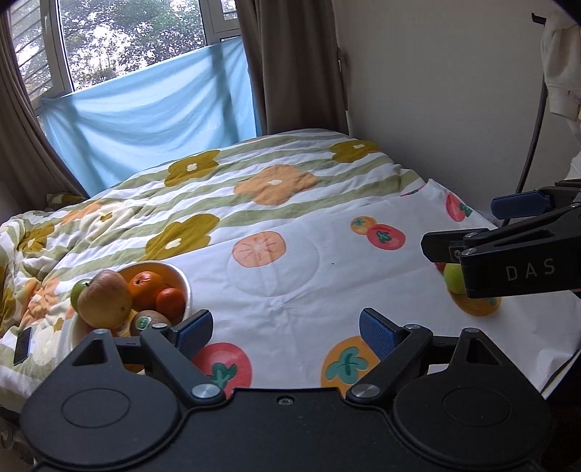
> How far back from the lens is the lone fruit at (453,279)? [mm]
281
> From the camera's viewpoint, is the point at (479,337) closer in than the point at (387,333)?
yes
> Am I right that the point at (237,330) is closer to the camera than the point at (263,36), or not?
yes
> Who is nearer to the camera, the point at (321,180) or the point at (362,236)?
point at (362,236)
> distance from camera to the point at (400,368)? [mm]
71
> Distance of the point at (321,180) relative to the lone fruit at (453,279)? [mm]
699
